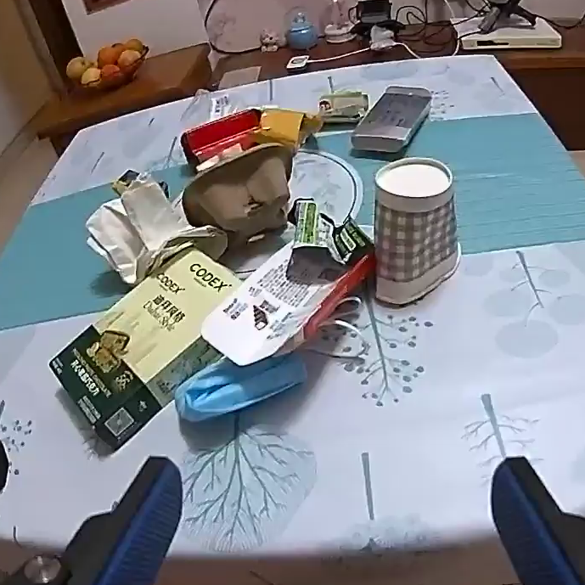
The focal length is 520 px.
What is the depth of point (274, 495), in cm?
30.0
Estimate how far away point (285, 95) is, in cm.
65.9
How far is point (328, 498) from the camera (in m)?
0.293
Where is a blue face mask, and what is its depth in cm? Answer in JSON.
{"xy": [228, 386], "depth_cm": 32.1}
